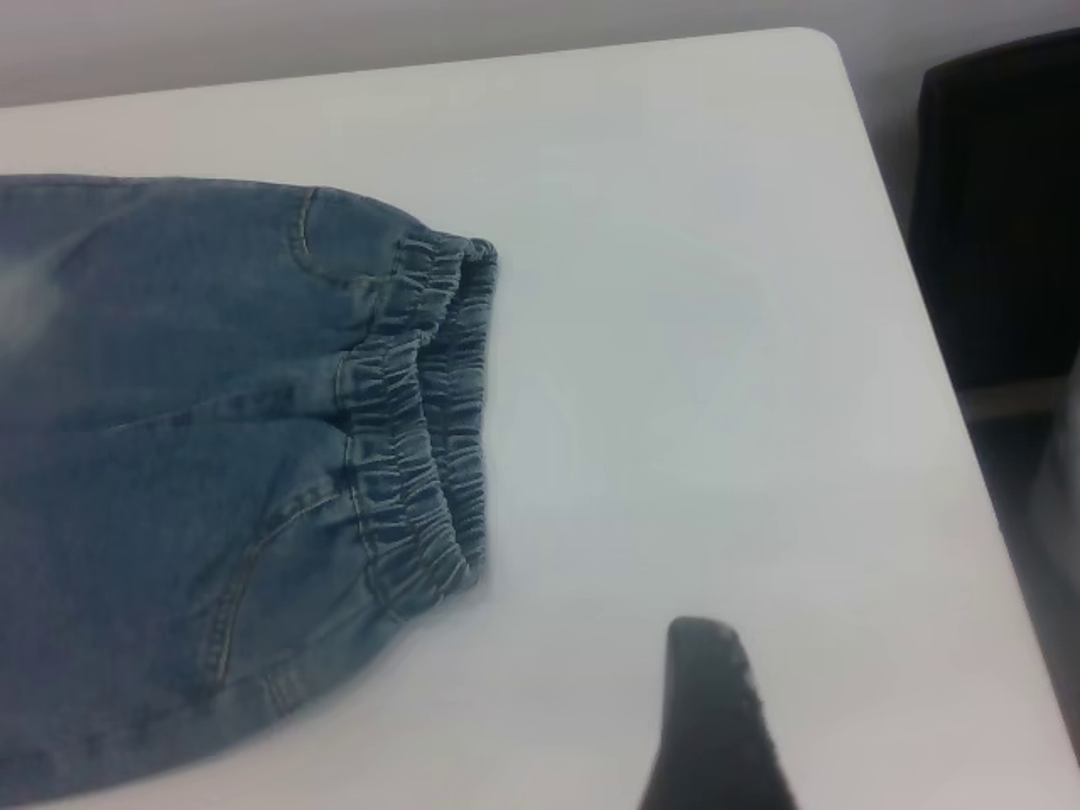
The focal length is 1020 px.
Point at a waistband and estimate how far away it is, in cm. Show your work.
Pixel: (424, 439)
Opposite edges: (348, 421), (479, 426)
Size in the image = sqrt((479 - 348)**2 + (426 - 421)**2) = 131 px
True size ~ 6.5 cm
Distance = focal length * true size / size in the image = 1020 * 6.5 / 131 = 50.6 cm
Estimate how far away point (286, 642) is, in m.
0.441
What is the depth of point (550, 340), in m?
0.526
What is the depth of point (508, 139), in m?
0.620
